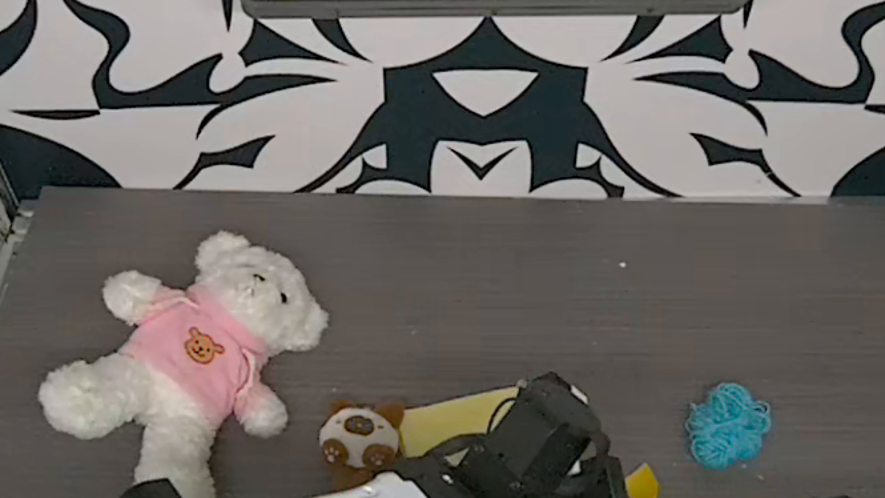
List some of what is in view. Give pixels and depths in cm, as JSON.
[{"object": "turquoise yarn ball", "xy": [727, 428], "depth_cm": 99.9}]
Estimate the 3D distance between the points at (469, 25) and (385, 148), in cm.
19.4
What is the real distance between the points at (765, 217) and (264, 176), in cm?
61.9
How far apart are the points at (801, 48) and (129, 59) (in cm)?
73.9
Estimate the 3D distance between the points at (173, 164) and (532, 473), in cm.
71.0
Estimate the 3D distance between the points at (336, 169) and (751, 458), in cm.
58.8
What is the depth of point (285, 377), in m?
1.059
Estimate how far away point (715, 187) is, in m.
1.260
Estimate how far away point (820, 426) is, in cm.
102.0
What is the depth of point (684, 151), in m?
1.213
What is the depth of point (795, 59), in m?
1.134
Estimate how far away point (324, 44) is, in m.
1.094
